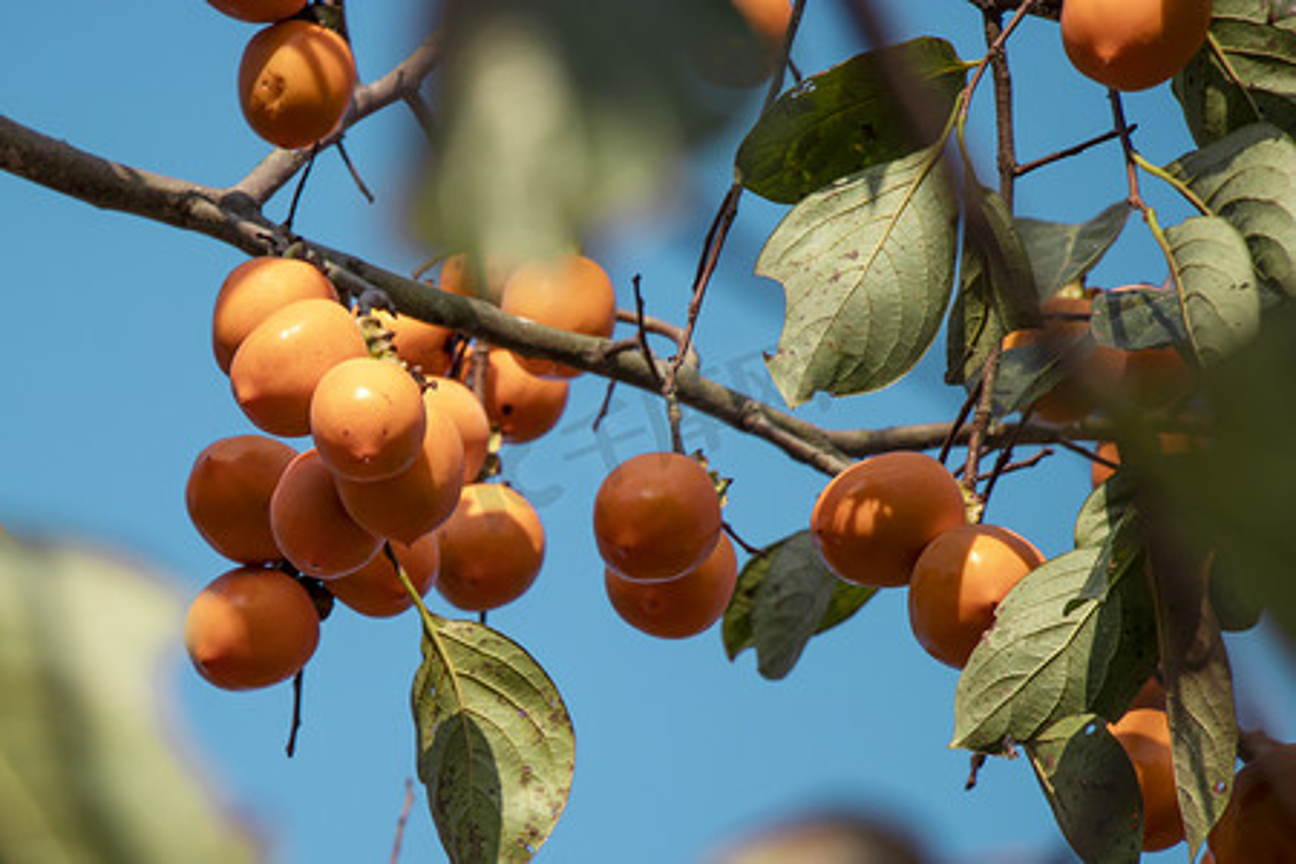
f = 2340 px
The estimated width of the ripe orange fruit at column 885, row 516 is 5.8 centimetres.
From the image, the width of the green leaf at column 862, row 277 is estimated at 7.1 centimetres.
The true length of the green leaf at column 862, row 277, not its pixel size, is 10.6 centimetres.
